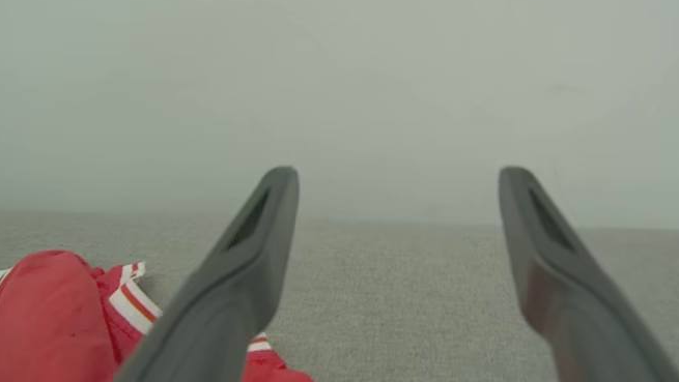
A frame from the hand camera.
**is the spot at (458, 287) further away than 6.9 inches from cam
1) Yes 2) No**
1

**Depth of the spot at (337, 183) from the viewer?
1) 5 inches 2) 25 inches 3) 12 inches 4) 53 inches**
2

**How far away from the viewer does the spot at (535, 369) sit?
1) 5 inches 2) 11 inches 3) 22 inches**
2

**How far is the spot at (625, 79) to the spot at (282, 82)?
1) 23 inches 2) 34 inches 3) 15 inches**
3

